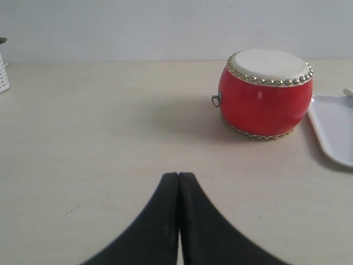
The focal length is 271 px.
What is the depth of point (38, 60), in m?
0.642
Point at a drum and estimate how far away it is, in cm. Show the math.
Pixel: (264, 92)
Opposite edges: (221, 75), (307, 109)
Span in the image = √((307 - 221)² + (109 - 75)²) = 92 px
Actual span ≈ 13.3 cm
Depth = focal length · actual span / span in the image = 271 · 13.3 / 92 = 39.2 cm
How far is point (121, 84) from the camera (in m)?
0.559
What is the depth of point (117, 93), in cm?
52.7
